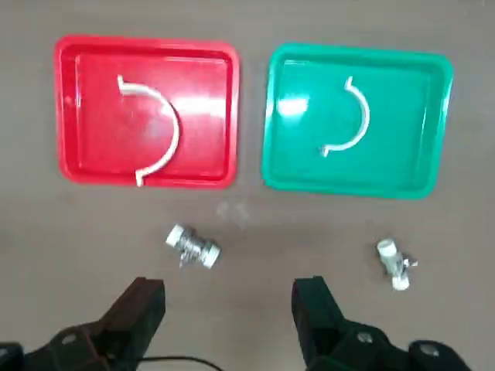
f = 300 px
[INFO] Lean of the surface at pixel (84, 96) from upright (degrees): 89°
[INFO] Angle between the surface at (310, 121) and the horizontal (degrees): 0°
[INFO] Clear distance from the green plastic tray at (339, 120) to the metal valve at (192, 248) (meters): 0.16 m
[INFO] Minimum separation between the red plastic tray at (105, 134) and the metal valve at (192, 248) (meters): 0.07 m
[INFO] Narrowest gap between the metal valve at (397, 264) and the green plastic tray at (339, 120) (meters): 0.08 m
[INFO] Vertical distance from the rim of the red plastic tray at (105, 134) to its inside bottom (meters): 0.02 m
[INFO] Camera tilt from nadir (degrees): 8°
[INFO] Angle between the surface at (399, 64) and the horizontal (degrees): 61°
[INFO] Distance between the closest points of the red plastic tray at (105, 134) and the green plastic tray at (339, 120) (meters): 0.05 m
